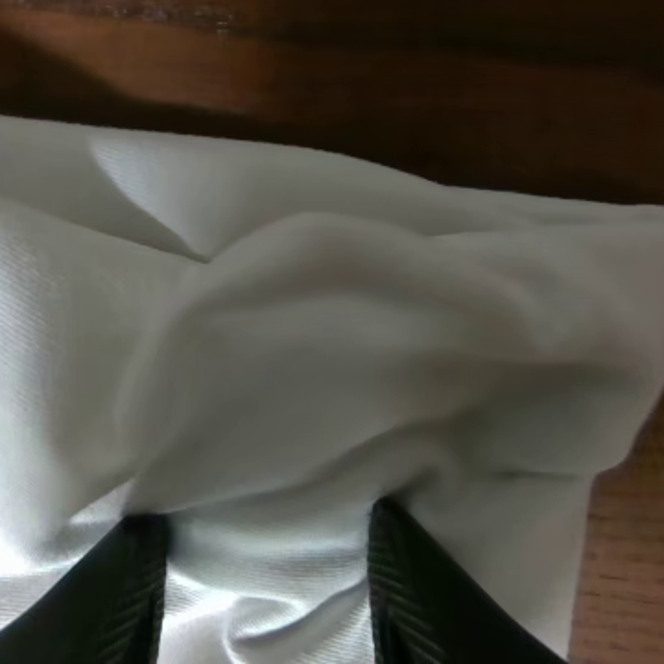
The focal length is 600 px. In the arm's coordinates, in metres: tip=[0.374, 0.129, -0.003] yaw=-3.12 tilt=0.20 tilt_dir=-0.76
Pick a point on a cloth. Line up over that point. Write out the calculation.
Cloth: at (50, 325)
Going straight down, the gripper lands at: (268, 546)
Error right in the image ≈ -0.030 m
Error up in the image ≈ 0.037 m
Image right, in the arm's axes = (cos(yaw), sin(yaw)) = (cos(-3.12), sin(-3.12)) = (-1.000, -0.022)
Image up, in the arm's axes = (-sin(yaw), cos(yaw)) = (0.022, -1.000)
Move = error right × image right + error up × image up = -0.030 × (-1.000, -0.022) + 0.037 × (0.022, -1.000) = (0.031, -0.036) m
Goal = tip + move = (0.374, 0.129) + (0.031, -0.036) = (0.405, 0.093) m
Length of the move = √(0.031² + (-0.036)²) = 0.048 m
Already lined up (within 0.02 m)? 0.048 ≥ 0.02, so no
